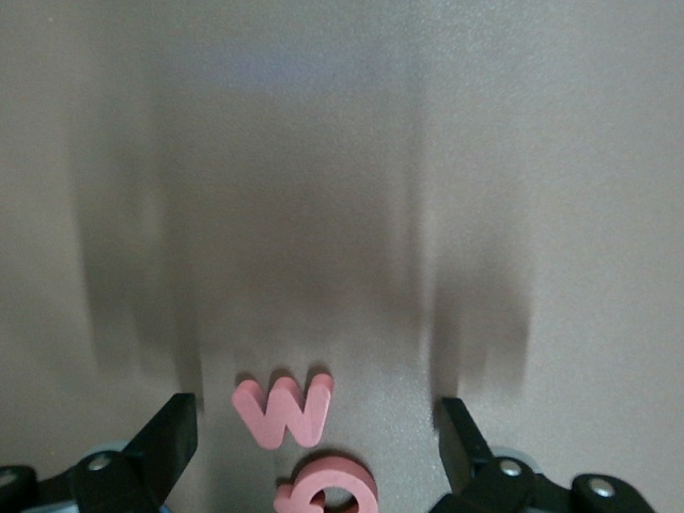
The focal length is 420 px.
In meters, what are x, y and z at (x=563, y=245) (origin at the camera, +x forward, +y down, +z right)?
(0.135, -0.005, 0.072)

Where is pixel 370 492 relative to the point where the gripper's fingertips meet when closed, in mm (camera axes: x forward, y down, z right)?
(-14, 22, 19)

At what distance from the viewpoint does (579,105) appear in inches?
4.97

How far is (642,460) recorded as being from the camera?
0.148 meters

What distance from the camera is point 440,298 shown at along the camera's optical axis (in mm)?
142

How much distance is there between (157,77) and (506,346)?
14.8 cm

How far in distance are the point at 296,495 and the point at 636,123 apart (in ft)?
0.559

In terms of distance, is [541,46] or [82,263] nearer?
[541,46]

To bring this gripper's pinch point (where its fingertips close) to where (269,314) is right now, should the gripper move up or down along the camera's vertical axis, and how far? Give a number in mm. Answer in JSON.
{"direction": "up", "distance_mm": 43}

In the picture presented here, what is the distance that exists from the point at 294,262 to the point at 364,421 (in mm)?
65

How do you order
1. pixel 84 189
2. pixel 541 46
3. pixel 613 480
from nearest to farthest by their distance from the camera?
1. pixel 613 480
2. pixel 541 46
3. pixel 84 189

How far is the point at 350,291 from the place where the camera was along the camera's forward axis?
14.4 centimetres

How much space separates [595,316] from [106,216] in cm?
17.2

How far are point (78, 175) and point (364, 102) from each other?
10.2cm

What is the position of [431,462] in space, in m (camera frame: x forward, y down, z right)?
(0.154, 0.075, 0.032)

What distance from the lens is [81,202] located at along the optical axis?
145mm

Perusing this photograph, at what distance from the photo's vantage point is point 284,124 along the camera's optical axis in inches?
5.28

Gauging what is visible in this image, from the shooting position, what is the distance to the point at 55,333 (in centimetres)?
15.6

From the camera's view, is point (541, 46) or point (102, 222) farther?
point (102, 222)

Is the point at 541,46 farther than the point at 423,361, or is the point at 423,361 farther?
the point at 423,361

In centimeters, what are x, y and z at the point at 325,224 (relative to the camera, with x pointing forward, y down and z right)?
(14.0, -1.2, -0.7)

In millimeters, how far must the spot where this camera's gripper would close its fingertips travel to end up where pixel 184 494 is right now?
63

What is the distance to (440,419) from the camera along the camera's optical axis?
149 millimetres

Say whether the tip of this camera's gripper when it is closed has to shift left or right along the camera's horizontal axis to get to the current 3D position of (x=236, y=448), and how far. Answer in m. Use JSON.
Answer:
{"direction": "left", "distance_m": 0.032}

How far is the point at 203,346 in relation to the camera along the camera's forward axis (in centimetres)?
15.2

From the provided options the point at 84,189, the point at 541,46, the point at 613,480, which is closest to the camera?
the point at 613,480

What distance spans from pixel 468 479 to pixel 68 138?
167mm
